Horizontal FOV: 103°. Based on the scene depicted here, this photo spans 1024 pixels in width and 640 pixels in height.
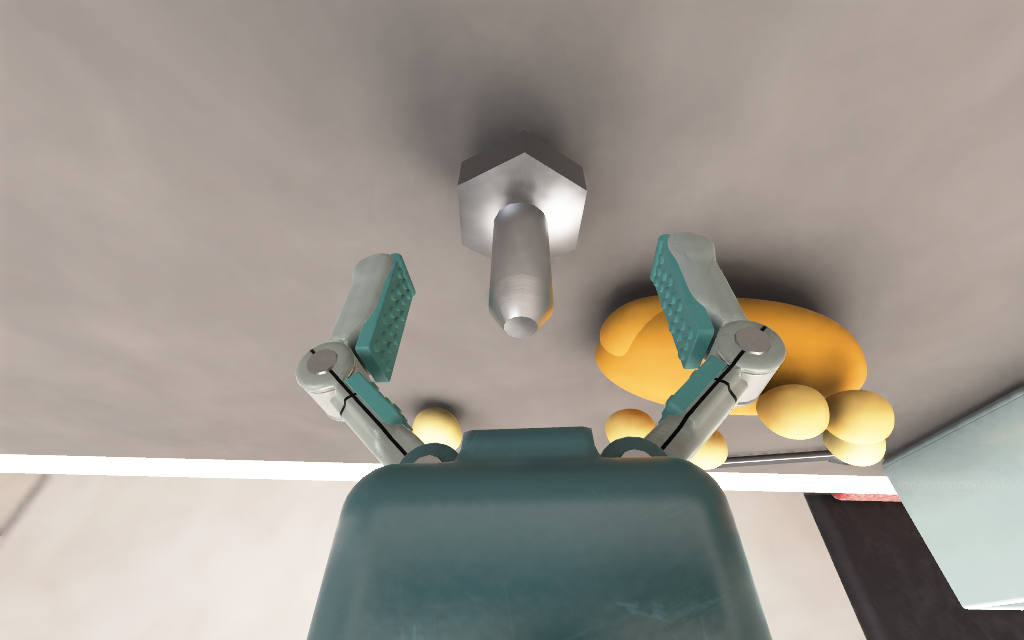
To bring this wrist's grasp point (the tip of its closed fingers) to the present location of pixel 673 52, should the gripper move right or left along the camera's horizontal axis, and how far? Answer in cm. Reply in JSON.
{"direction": "right", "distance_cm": 3.9}

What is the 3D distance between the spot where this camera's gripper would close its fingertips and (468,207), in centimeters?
2.4

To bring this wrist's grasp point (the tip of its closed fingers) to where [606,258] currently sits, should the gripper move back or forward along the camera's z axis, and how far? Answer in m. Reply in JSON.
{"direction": "forward", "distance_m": 0.050}

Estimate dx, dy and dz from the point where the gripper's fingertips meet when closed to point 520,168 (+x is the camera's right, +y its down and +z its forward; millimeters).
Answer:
(-2, -24, -9)

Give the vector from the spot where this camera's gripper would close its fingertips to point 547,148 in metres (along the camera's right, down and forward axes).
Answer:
(0.005, -0.032, -0.001)

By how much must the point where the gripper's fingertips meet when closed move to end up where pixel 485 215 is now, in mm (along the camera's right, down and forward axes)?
(-12, -14, 0)

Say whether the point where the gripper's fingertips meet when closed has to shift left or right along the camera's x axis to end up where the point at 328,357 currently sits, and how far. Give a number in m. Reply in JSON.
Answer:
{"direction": "left", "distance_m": 0.046}

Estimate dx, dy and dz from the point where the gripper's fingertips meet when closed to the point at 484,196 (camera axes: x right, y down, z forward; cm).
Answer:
(-1.2, -1.8, -0.4)

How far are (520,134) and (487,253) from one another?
3.7 cm

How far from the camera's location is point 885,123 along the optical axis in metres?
0.126

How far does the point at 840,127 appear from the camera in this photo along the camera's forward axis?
0.127 meters

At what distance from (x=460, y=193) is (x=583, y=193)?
3.5 cm

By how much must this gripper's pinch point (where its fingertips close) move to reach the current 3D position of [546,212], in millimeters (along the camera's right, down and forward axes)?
(5, -14, -1)

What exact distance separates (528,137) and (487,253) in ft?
0.120

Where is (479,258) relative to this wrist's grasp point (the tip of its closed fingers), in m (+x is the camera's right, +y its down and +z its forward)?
(-0.018, -0.009, 0.050)

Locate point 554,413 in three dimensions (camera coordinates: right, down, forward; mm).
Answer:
(28, 61, 270)

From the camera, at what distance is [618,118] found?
0.126 metres

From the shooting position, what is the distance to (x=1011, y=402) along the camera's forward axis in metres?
0.237

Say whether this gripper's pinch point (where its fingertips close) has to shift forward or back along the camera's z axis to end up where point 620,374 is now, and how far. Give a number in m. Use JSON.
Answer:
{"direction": "forward", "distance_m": 0.058}

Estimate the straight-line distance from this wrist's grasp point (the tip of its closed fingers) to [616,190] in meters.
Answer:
0.050
